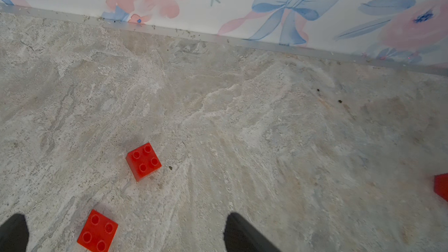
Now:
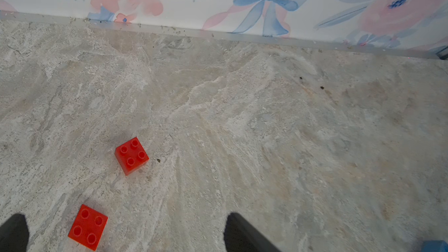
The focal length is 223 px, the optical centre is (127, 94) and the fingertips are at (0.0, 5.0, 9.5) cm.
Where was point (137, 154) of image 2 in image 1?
[149, 160]
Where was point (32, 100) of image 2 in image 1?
[44, 98]
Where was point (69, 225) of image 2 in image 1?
[78, 230]
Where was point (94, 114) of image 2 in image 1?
[106, 116]
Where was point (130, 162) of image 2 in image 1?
[143, 168]
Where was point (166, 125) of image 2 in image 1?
[179, 131]
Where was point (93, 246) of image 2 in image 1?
out of view
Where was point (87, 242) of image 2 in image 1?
[97, 249]
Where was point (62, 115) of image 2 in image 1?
[74, 116]
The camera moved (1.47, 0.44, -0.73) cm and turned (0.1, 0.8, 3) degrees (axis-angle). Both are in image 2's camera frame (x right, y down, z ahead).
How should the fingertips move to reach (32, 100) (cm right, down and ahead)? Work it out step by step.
Same point in image 1: (44, 98)
Lens distortion: small
With the camera's turn undone = (44, 98) rotated by (-0.1, -0.8, -3) degrees = (41, 103)
Disparity in x = 41 - 32 = 9 px, too small to triangulate
Depth by eye ≈ 31.7 cm
Right of the camera = (x - centre x) * depth / focal length = (32 - 127) * 31.7 / 223 = -13.5 cm
Down from the camera = (y - centre y) * depth / focal length = (100 - 94) * 31.7 / 223 = 0.9 cm
Offset = (right, down, depth) - fingertips = (-13.5, 0.9, 31.7) - (0.0, 5.0, 9.5) = (-13.5, -4.1, 22.2) cm
Between the fingers? no
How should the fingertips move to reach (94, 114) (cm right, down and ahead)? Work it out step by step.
Same point in image 1: (106, 116)
Lens distortion: small
With the camera's turn undone = (106, 116) rotated by (-0.1, -0.8, -3) degrees = (104, 118)
Disparity in x = 104 - 94 = 10 px
Pixels from centre = 104 - 127 = -23 px
Depth = (focal length * move right - pixels from centre * move ahead) / disparity = (223 * 1.47 - (-23) * (-0.73)) / 10 = (327.81 - 16.79) / 10 = 311.02 / 10 = 31.1 cm
Right of the camera ≈ -4.5 cm
Down from the camera ≈ 2.6 cm
Offset = (right, down, depth) - fingertips = (-4.5, 2.6, 31.1) - (0.0, 5.0, 9.5) = (-4.5, -2.4, 21.6) cm
Between the fingers? no
